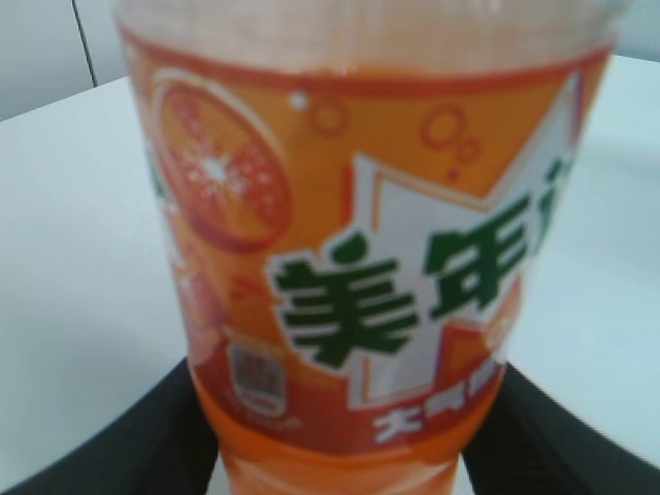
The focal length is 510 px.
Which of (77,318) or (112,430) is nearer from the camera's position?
(112,430)

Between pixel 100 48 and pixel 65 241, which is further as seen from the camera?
pixel 100 48

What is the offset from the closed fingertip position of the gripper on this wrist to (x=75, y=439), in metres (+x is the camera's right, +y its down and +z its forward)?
(-0.096, 0.041, 0.067)

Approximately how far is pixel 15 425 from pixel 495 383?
18.2 cm

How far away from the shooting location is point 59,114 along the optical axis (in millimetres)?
418

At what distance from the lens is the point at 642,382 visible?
0.211 metres

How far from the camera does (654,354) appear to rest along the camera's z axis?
223 millimetres

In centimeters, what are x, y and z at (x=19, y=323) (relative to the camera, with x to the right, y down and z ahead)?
(-14.1, 4.2, 23.3)

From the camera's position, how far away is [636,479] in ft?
0.222

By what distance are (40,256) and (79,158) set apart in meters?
0.111

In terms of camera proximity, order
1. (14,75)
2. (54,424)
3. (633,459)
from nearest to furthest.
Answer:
(633,459) → (54,424) → (14,75)

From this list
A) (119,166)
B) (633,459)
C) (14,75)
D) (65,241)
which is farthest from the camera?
(14,75)

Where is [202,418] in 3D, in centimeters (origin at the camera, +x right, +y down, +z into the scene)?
(-2.5, 3.6, 9.9)

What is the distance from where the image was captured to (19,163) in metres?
0.353

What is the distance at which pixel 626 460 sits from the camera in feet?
0.240

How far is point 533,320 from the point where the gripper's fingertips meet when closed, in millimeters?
151

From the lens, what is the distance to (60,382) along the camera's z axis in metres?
0.207

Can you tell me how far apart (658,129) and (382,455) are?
43.3 cm

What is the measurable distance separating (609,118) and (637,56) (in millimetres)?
220

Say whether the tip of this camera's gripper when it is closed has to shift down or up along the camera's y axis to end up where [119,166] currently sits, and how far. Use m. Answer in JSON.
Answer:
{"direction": "up", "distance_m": 0.079}

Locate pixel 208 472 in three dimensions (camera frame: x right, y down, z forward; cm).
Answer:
(-2.5, 4.9, 10.4)

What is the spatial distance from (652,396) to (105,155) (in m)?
0.351

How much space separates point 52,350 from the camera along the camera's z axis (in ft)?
0.722

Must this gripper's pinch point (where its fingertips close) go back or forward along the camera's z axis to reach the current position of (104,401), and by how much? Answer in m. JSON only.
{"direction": "forward", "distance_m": 0.080}

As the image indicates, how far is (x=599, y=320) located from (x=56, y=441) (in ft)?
0.769

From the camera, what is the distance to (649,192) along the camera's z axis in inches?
13.06

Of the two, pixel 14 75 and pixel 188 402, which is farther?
pixel 14 75
